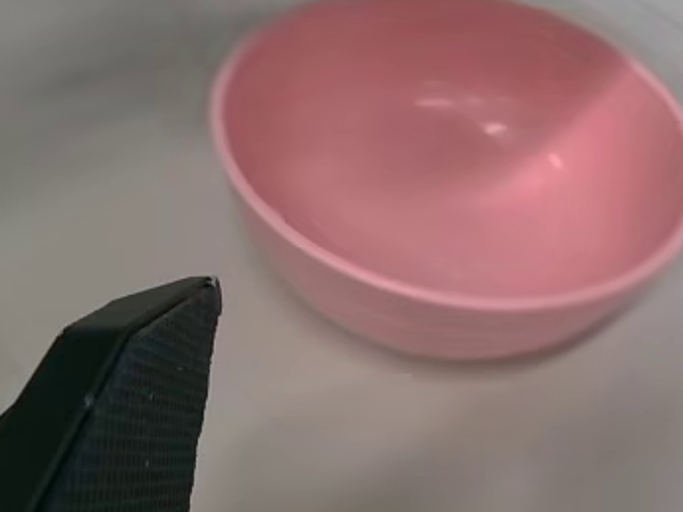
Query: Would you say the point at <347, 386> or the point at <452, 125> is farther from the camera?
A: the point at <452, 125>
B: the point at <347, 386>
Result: A
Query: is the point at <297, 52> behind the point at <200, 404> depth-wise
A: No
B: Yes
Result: B
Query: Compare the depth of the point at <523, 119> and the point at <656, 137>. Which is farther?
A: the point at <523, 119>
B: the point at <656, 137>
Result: A
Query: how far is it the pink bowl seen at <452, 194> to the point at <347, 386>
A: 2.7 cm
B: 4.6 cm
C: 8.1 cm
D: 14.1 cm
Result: C
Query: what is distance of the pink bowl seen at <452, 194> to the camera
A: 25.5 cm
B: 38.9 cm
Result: A
